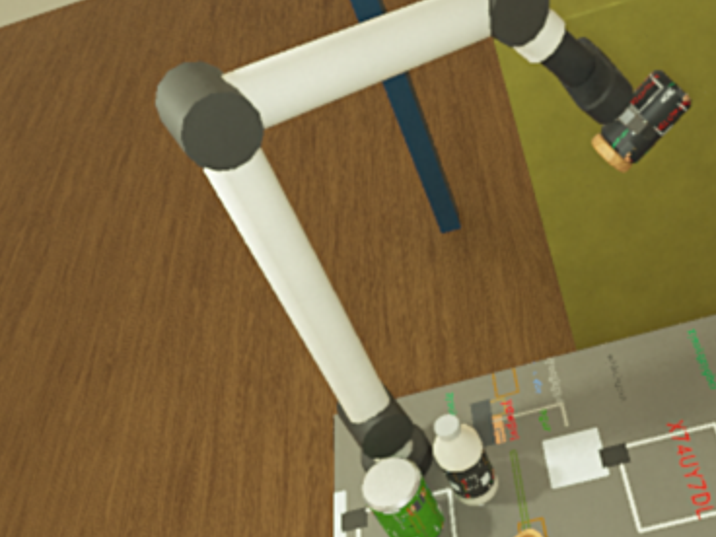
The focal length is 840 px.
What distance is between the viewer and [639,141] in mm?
994

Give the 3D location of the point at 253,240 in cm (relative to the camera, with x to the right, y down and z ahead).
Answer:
(-9.8, -2.6, 85.0)

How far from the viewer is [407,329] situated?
2413 millimetres

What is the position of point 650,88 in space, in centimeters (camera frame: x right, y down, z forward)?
(34.5, -21.2, 98.0)

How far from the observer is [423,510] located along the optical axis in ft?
3.241

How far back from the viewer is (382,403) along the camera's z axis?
103.2cm

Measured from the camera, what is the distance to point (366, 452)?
1039mm

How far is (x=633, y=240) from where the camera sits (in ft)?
6.041

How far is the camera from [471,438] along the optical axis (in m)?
0.991

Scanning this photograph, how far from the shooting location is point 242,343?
262.7 centimetres

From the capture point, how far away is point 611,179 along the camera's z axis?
1.733m
